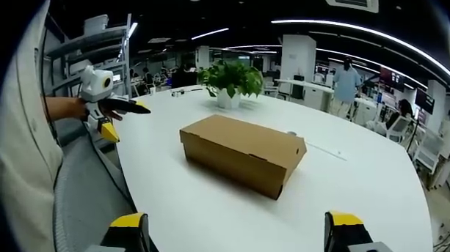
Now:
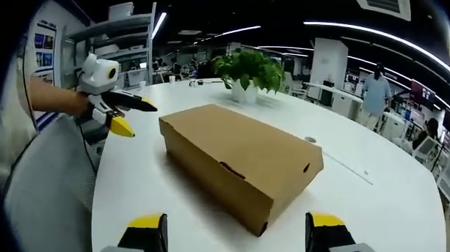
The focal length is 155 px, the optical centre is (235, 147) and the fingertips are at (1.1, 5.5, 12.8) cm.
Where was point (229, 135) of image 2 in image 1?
[244, 138]
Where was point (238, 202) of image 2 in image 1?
[259, 178]
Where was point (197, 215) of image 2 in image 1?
[229, 195]
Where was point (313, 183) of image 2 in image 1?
[301, 162]
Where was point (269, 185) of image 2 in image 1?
[281, 162]
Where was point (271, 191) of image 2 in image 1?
[284, 164]
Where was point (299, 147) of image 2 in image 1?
[288, 139]
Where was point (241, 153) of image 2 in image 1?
[258, 148]
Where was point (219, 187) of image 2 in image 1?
[244, 172]
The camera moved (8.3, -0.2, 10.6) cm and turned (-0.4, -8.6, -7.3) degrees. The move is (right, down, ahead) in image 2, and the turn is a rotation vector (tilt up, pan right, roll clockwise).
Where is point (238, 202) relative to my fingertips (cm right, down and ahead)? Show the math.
Match in image 1: (259, 178)
Lens distortion: small
With the camera's turn undone = (259, 178) rotated by (0.4, 8.6, 7.3) degrees = (279, 182)
Disparity in x = 279 - 238 = 41 px
Pixels from centre = 279 - 235 = 44 px
Depth = (focal length * move right - pixels from centre * move ahead) / disparity = (155 * 8.3 - 44 * 10.6) / 41 = (1286.5 - 466.4) / 41 = 820.1 / 41 = 20.0 cm
Right of the camera ~ 0.4 cm
Down from the camera ~ 7.5 cm
From the fingertips = (right, down, depth) - fingertips = (0.4, 7.5, 20.0) - (1.1, 5.5, 12.8) = (-0.7, 2.0, 7.2) cm
Between the fingers? no
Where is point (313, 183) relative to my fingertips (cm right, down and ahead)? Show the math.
Match in image 1: (301, 162)
Lens distortion: too large to triangulate
Depth by eye ~ 28.8 cm
Right of the camera ~ 16.3 cm
Down from the camera ~ 7.5 cm
From the fingertips = (right, down, depth) - fingertips = (16.3, 7.5, 28.8) - (1.1, 5.5, 12.8) = (15.2, 2.0, 16.0) cm
Between the fingers? no
